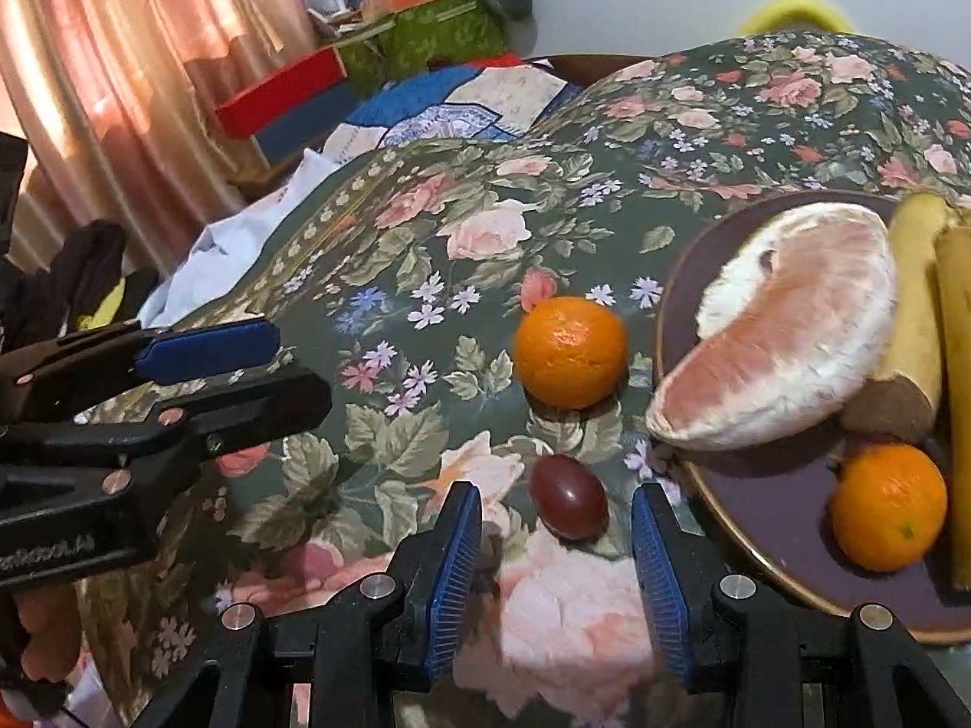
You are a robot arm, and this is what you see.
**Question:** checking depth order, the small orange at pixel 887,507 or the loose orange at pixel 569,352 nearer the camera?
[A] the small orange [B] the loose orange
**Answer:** A

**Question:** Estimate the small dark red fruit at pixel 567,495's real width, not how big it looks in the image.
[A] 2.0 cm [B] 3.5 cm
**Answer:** A

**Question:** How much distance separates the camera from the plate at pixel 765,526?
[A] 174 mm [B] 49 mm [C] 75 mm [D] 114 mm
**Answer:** D

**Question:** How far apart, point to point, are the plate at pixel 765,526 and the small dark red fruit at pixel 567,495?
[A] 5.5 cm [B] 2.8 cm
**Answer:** A

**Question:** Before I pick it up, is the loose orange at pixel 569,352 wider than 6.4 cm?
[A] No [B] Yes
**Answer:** A

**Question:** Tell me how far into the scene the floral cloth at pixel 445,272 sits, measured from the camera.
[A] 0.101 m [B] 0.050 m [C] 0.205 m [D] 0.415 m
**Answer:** C

